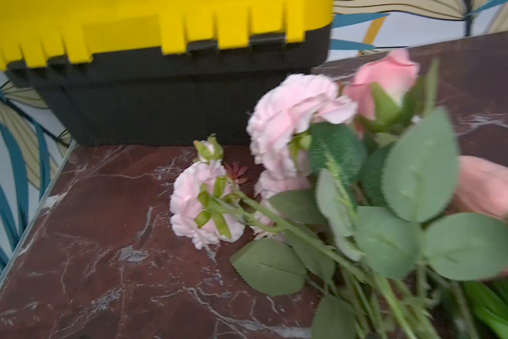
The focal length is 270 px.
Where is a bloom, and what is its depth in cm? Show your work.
Pixel: (393, 72)
Edge pixels: (370, 62), (398, 104)
Apparent size = √((398 − 370)² + (104 − 62)²) = 50 px
True size ≈ 4.2 cm
Depth = focal length × true size ÷ apparent size = 270 × 4.2 ÷ 50 = 22.7 cm
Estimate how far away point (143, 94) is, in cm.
29.5
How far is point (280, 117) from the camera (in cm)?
18.2
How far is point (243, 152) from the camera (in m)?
0.33
